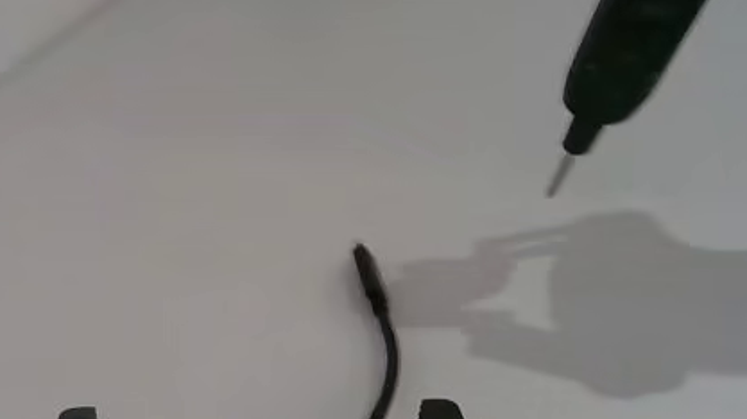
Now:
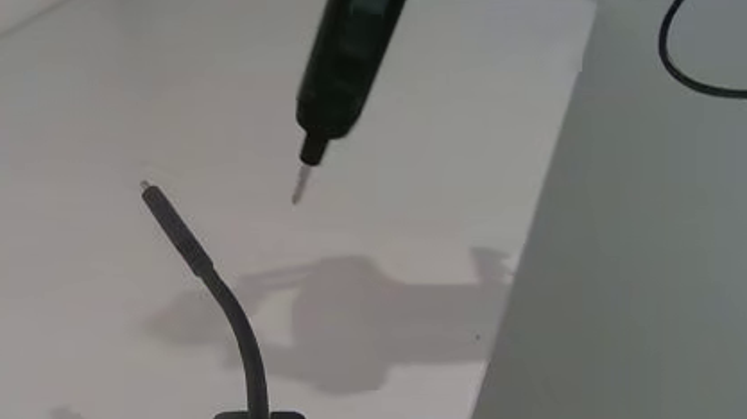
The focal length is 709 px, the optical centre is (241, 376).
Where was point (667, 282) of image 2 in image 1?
out of view
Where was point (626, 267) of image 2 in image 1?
out of view
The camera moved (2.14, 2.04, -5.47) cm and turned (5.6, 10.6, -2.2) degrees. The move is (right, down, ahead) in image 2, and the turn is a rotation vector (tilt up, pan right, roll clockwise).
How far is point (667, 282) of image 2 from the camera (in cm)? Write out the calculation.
Match in image 1: out of view, so can't triangulate
Depth ≈ 64.2 cm
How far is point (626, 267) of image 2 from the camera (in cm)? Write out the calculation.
Match in image 1: out of view, so can't triangulate
Depth ≈ 65.1 cm
